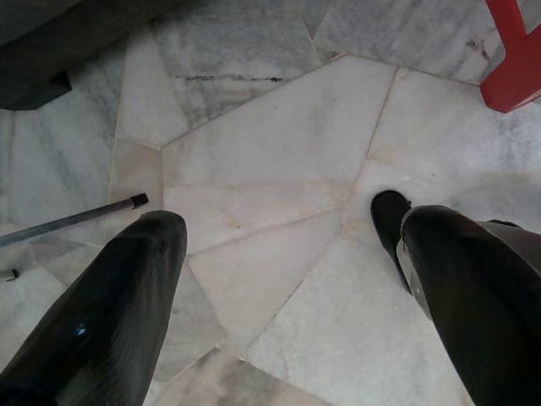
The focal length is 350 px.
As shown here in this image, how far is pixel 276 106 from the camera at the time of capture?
2.145ft

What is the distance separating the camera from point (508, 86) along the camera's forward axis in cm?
50.7

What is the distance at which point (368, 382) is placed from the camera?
640mm

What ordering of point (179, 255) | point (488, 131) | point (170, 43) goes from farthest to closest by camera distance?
point (170, 43) → point (488, 131) → point (179, 255)

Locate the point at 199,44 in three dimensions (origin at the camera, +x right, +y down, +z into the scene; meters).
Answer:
(-0.145, -0.314, 0.684)

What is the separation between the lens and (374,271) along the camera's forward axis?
0.628 meters

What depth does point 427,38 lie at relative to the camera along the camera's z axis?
0.587 metres

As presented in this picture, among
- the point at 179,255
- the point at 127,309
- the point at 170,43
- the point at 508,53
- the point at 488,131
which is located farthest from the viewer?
the point at 170,43

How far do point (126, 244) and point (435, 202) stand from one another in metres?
0.617

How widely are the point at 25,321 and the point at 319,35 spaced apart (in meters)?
0.952

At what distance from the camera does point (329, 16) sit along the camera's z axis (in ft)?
2.029

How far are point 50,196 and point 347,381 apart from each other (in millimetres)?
772

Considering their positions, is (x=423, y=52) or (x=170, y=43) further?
(x=170, y=43)

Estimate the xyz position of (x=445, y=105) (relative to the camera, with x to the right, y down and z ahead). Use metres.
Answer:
(0.297, -0.166, 0.589)

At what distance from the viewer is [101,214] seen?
2.182ft

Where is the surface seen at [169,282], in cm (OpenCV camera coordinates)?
(-2.7, 2.1, 9.0)

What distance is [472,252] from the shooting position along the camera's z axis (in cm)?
7.2

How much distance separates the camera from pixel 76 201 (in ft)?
2.588

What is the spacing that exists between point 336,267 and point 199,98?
0.428 m

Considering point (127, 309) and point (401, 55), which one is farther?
point (401, 55)

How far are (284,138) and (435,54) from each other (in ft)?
0.974

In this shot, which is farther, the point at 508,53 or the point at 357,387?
the point at 357,387

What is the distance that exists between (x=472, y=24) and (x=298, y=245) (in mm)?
482
